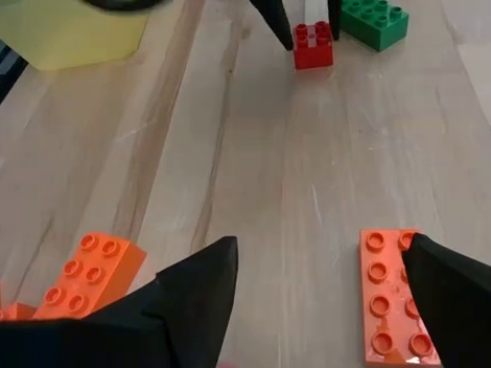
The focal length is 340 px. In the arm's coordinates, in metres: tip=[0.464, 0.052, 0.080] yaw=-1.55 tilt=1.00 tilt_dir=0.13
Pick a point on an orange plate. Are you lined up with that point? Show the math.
Orange plate: at (400, 298)
Going straight down, the gripper lands at: (339, 317)
Error right in the picture ≈ 0.029 m
Error up in the picture ≈ 0.002 m
Picture right, in the arm's axes = (cos(yaw), sin(yaw)) = (cos(-1.55), sin(-1.55)) = (0.021, -1.000)
Picture up, in the arm's axes = (-sin(yaw), cos(yaw)) = (1.000, 0.021)
Move = error right × picture right + error up × picture up = 0.029 × (0.021, -1.000) + 0.002 × (1.000, 0.021) = (0.003, -0.029) m
Goal = tip + move = (0.464, 0.052) + (0.003, -0.029) = (0.467, 0.023) m
Distance to move = √(0.003² + (-0.029)²) = 0.029 m
Lined up (within 0.02 m)? 0.029 ≥ 0.02, so no
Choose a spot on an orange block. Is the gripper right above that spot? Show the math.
Orange block: at (92, 273)
Going straight down, the gripper lands at: (339, 317)
Error right in the picture ≈ -0.133 m
Error up in the picture ≈ 0.023 m
Picture right, in the arm's axes = (cos(yaw), sin(yaw)) = (cos(-1.55), sin(-1.55)) = (0.021, -1.000)
Picture up, in the arm's axes = (-sin(yaw), cos(yaw)) = (1.000, 0.021)
Move = error right × picture right + error up × picture up = -0.133 × (0.021, -1.000) + 0.023 × (1.000, 0.021) = (0.020, 0.133) m
Goal = tip + move = (0.464, 0.052) + (0.020, 0.133) = (0.484, 0.185) m
Distance to move = √(0.020² + 0.133²) = 0.134 m
Lined up (within 0.02 m)? 0.134 ≥ 0.02, so no
